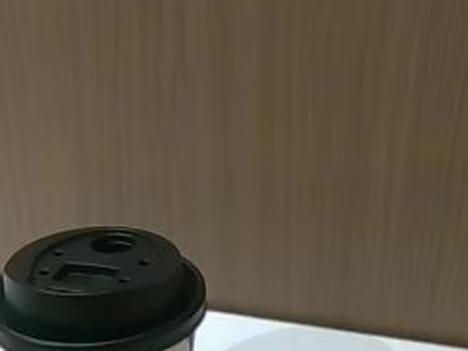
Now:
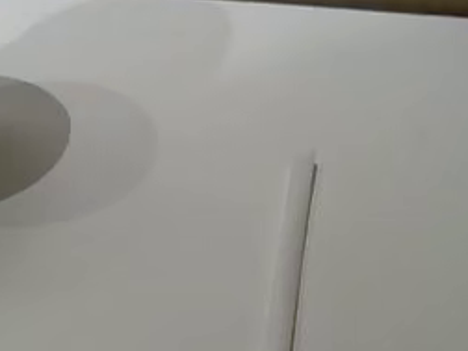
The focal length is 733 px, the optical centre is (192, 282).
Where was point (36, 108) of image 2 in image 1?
out of view
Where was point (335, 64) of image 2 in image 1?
out of view
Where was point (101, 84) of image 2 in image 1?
out of view
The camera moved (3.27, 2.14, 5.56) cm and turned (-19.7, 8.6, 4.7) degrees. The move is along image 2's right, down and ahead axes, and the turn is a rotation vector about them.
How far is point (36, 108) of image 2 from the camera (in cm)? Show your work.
Match in image 1: out of view, so can't triangulate
Estimated depth ≈ 31.8 cm
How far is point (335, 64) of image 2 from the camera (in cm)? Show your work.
Match in image 1: out of view, so can't triangulate
Estimated depth ≈ 34.3 cm
